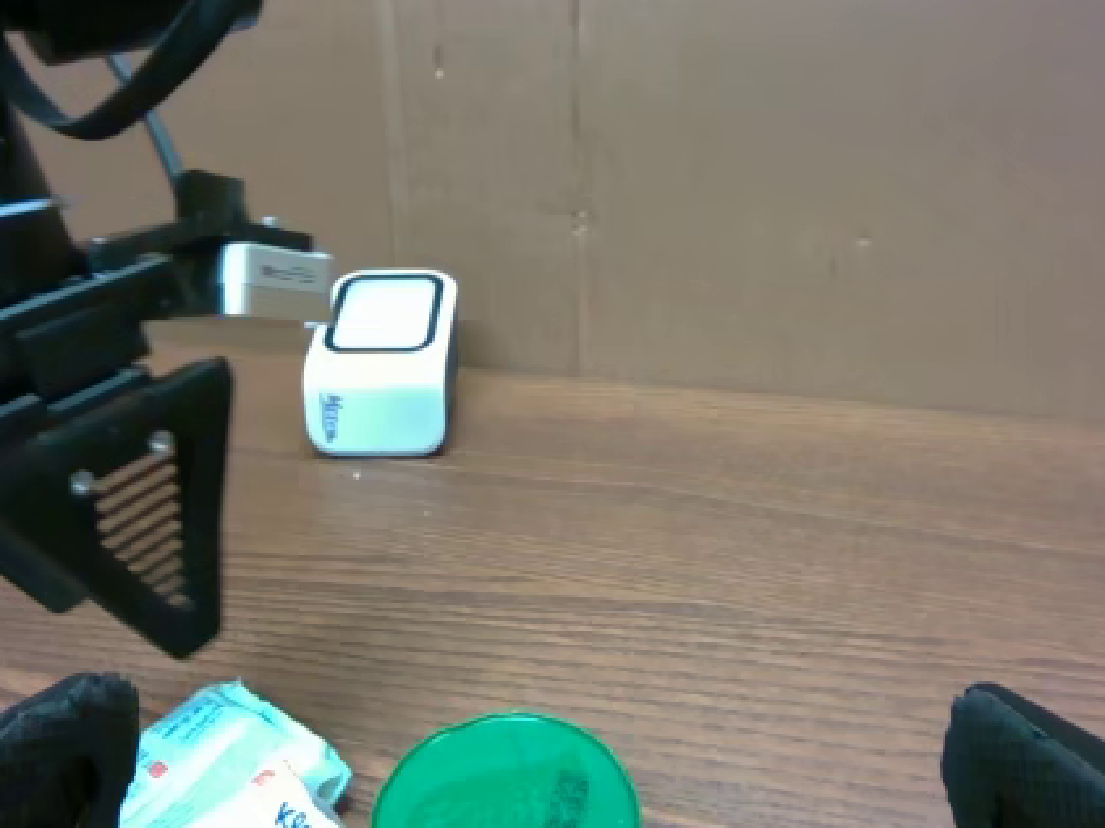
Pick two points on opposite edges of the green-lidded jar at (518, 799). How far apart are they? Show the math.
Real size ≈ 6.4 cm
Endpoints: (378, 799), (637, 799)
Apparent size = 637 - 378 = 259 px
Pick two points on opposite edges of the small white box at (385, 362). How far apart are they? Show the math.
Real size ≈ 9.4 cm
Endpoints: (307, 362), (456, 362)
Apparent size = 456 - 307 = 149 px
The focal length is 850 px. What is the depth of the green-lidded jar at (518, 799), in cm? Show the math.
Depth = focal length · real size / apparent size = 850 · 6.4 / 259 = 21.0 cm
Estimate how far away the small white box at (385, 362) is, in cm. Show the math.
Depth = focal length · real size / apparent size = 850 · 9.4 / 149 = 53.6 cm
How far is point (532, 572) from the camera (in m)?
0.43
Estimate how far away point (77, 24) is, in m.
0.21
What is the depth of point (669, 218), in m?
0.59
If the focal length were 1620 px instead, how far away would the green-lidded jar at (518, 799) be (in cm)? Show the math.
Depth = focal length · real size / apparent size = 1620 · 6.4 / 259 = 40.0 cm
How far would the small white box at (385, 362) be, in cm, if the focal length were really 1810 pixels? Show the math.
Depth = focal length · real size / apparent size = 1810 · 9.4 / 149 = 114.2 cm
